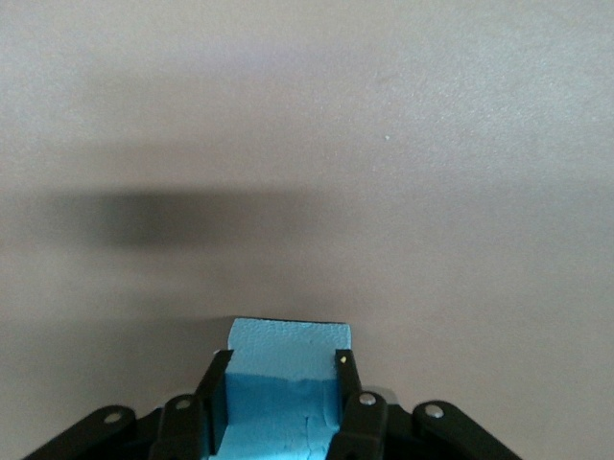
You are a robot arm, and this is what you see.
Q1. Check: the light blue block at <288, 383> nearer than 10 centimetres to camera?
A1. no

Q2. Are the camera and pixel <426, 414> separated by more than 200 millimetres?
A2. no

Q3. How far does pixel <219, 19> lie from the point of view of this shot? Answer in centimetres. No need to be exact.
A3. 17 centimetres

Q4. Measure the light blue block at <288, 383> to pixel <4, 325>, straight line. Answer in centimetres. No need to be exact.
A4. 18 centimetres

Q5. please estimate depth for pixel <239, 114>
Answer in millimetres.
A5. 176 millimetres

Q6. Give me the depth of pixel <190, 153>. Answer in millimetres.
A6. 181 millimetres

